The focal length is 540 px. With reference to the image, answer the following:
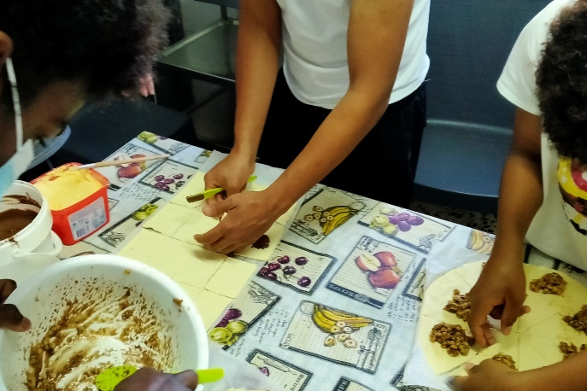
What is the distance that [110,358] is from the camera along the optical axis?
31.1 inches

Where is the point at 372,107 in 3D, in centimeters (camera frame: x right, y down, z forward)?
(14, -16, 98)

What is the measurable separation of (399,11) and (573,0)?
0.83 ft

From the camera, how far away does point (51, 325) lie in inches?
30.2

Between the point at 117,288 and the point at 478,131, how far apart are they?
1.34 m

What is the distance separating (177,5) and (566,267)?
76.8 inches

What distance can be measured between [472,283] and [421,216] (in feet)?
0.56

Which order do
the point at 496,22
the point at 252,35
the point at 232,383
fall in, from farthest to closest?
1. the point at 496,22
2. the point at 252,35
3. the point at 232,383

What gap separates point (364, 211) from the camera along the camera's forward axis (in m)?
1.03

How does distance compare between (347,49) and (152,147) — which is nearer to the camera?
(347,49)

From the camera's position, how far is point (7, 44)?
40 centimetres

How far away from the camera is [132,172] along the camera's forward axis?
1132 millimetres

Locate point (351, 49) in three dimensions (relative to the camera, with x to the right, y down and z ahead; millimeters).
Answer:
(99, -251, 942)

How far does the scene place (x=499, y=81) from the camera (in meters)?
0.98

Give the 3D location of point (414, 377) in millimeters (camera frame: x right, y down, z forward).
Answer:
(165, 249, 742)

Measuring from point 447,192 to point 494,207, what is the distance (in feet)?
0.40

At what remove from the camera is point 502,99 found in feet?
5.59

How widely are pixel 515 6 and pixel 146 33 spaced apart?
1.43 meters

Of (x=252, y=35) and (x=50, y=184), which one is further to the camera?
(x=252, y=35)

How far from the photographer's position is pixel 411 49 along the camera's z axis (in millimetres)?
1115

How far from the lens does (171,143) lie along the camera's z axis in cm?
122

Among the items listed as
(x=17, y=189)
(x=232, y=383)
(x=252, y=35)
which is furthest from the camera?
(x=252, y=35)

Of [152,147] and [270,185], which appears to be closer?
[270,185]
